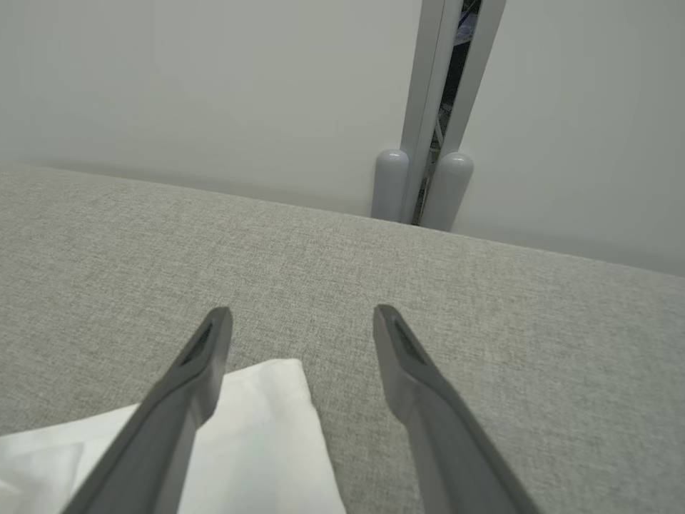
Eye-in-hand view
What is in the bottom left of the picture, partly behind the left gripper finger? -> It is a piece of smooth white material that looks like cloth.
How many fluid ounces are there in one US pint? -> There are 16 US fluid ounces in one US pint.
Depth to the rounded grey double post at (391, 187), please. [mm] -> 468 millimeters.
Depth estimate for point (501, 314), please. [mm] -> 153 millimeters.
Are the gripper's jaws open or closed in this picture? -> The gripper's jaws are open.
Looking from the camera, how much further away is point (676, 53) than point (196, 314) (mm)? -> 171 millimeters.
What's the as-the-crow-flies distance from point (325, 387) to point (676, 53) (mm)? -> 399 millimeters.
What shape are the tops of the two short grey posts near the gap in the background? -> Rounded, like domes
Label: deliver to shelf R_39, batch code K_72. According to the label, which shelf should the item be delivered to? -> The item should be delivered to shelf R_39.
